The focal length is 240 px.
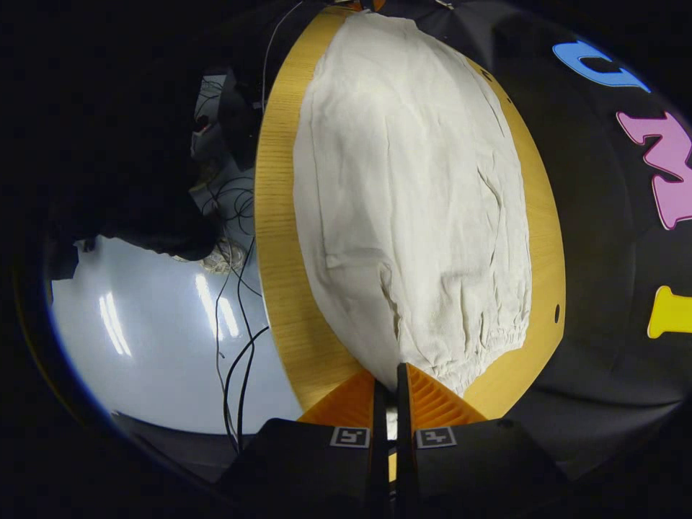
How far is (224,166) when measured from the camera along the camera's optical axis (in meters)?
0.833

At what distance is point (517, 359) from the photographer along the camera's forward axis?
0.278 m

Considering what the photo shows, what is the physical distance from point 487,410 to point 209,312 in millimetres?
977

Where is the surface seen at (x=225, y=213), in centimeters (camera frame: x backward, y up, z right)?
(-84.8, 21.1, -50.1)

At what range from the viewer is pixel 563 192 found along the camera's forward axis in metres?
0.399

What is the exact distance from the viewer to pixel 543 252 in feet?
1.115

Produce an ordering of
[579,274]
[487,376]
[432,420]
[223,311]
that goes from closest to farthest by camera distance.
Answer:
1. [432,420]
2. [487,376]
3. [579,274]
4. [223,311]

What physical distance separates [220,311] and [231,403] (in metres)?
0.513

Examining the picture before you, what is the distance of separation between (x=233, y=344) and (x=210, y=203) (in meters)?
0.664

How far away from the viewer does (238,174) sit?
861 mm

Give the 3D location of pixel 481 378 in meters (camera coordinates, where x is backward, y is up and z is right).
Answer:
(-0.224, -0.178, 0.169)

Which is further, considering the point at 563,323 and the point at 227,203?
the point at 227,203

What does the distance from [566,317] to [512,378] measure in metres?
0.410

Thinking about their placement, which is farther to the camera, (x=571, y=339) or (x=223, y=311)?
(x=223, y=311)

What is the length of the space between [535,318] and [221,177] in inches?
45.48

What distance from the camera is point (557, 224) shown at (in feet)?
1.387

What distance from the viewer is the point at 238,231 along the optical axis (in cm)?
87.3

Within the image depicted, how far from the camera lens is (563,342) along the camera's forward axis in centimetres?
44.1

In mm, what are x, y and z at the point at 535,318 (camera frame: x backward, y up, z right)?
(-309, -125, 345)

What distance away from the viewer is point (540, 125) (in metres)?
0.398

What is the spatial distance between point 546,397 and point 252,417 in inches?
49.19

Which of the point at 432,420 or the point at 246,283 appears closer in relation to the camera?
the point at 432,420

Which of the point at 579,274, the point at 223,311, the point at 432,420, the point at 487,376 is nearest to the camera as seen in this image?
the point at 432,420
